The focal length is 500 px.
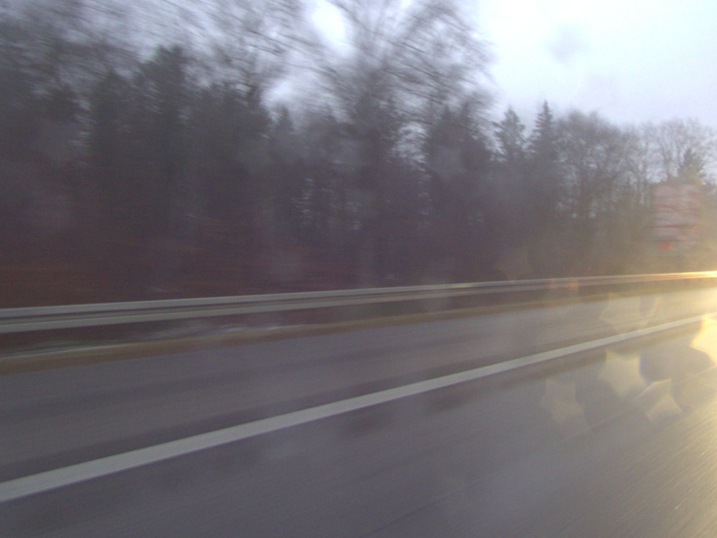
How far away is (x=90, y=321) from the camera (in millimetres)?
7394

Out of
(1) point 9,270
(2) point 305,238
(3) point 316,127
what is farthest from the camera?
(2) point 305,238

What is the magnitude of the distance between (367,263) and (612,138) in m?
25.9

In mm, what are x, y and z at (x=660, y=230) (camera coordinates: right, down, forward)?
(17236, -2123, 28006)

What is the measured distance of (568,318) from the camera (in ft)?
38.4

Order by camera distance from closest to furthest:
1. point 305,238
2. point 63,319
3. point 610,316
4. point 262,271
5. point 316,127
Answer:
point 316,127 < point 63,319 < point 610,316 < point 262,271 < point 305,238

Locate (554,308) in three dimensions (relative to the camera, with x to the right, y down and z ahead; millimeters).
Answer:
(5395, 1049, 13664)

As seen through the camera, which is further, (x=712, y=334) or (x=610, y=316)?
(x=610, y=316)

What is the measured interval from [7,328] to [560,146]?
4241cm

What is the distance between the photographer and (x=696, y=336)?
922cm

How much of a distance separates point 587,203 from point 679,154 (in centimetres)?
4119

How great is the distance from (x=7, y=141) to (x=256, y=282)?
19.0 meters

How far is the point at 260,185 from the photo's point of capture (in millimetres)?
32452

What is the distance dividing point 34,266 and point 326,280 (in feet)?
23.3

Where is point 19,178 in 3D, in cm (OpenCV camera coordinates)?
(-1756, -454, 2663)

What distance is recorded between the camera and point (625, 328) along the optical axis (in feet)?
33.1

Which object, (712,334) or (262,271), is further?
(262,271)

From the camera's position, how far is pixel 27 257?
10.9 metres

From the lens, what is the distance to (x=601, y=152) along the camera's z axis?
45529 mm

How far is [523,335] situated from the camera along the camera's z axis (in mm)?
9321

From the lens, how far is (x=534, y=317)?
464 inches

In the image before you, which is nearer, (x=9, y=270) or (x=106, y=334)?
(x=9, y=270)

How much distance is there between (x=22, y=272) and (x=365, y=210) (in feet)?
68.5
